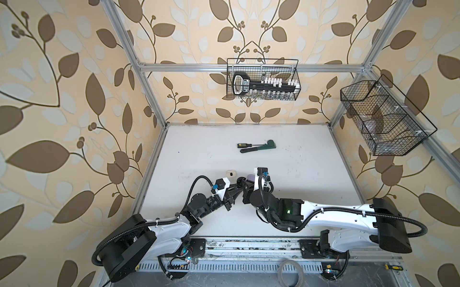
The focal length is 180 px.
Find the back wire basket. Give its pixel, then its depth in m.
(275, 83), 0.826 m
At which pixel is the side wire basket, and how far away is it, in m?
(370, 103), 0.867 m
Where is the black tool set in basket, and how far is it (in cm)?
(270, 86), 83.8 cm
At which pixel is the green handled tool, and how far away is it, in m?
(270, 144), 1.104 m
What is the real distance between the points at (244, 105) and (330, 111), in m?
0.58
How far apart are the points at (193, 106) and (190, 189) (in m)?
0.61
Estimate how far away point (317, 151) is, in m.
1.08
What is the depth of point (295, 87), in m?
0.85
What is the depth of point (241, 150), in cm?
107.2
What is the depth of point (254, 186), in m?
0.64
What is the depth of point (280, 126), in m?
1.22
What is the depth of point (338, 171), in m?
0.98
